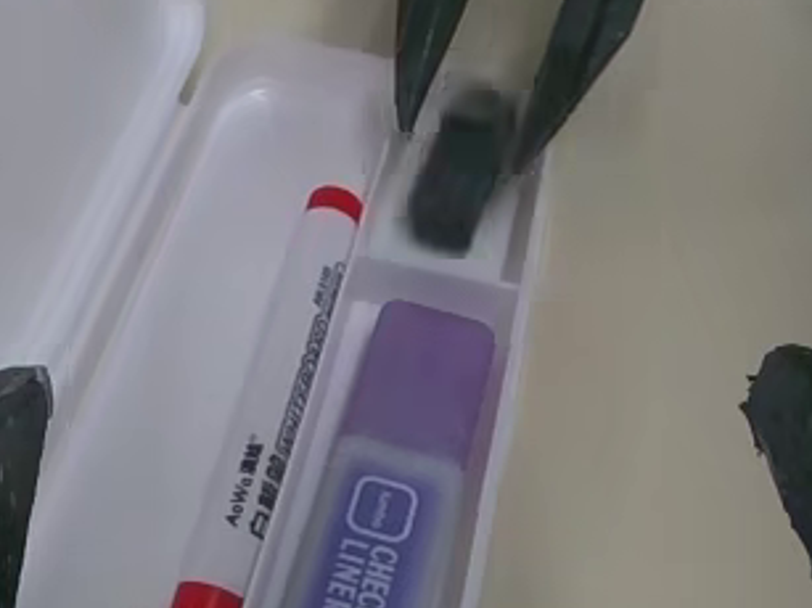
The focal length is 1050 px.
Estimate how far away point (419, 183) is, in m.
0.23
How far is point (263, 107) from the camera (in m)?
0.26
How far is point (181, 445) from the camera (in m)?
0.21
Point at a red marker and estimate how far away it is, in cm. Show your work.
Pixel: (249, 471)
Edge pixels: (212, 473), (275, 493)
Span in the image = √((275 − 212)² + (493 − 473)²) = 66 px
True span ≈ 1.3 cm
Distance = focal length × true span / span in the image = 1050 × 1.3 / 66 = 20.7 cm
